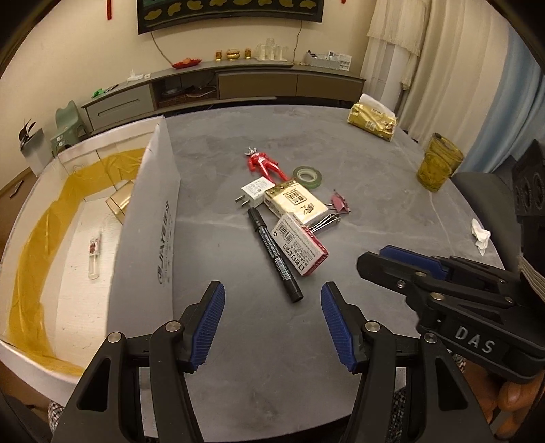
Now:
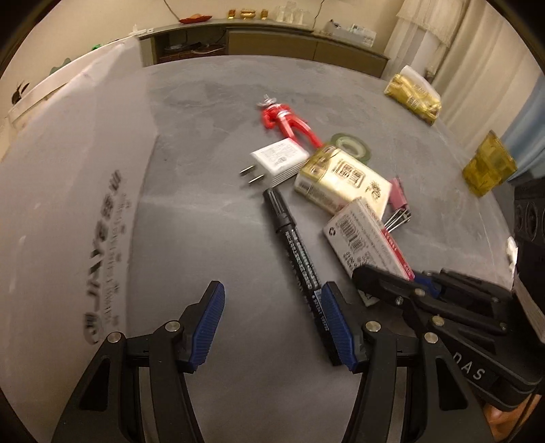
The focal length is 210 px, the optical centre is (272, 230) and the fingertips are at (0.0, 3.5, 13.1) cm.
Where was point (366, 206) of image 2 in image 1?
[292, 215]
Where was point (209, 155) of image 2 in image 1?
[216, 191]
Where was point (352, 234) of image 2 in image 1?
[285, 232]
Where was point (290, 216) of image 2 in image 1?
[262, 221]
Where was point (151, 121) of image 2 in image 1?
[176, 170]
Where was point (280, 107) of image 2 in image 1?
[259, 155]
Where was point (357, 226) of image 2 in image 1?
[288, 227]
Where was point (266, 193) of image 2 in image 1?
[249, 210]
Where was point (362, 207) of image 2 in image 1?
[290, 216]
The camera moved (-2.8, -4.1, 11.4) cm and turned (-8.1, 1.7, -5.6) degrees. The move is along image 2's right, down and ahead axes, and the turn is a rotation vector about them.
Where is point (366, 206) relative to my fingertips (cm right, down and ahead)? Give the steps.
Match in image 1: (292, 215)
Lens distortion: too large to triangulate
Depth ≈ 13.1 cm
Right of the camera ≈ 6.3 cm
Down from the camera ≈ -1.6 cm
From the fingertips = (right, down, depth) - fingertips = (6.3, -1.6, 13.1) - (0.0, 3.5, 13.1) = (6.3, -5.1, 0.0) cm
Between the fingers? no
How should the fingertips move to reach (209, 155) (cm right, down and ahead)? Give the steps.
Match in image 1: (216, 191)
Lens distortion: small
With the camera's turn undone = (216, 191) rotated by (8.1, -1.7, 5.6) degrees = (213, 153)
Parallax in x = 213 - 209 = 4 px, too small to triangulate
Depth ≈ 18.0 cm
Right of the camera ≈ -5.9 cm
Down from the camera ≈ -7.0 cm
From the fingertips = (right, down, depth) - fingertips = (-5.9, -7.0, 18.0) - (0.0, 3.5, 13.1) = (-5.9, -10.5, 4.9) cm
Between the fingers? no
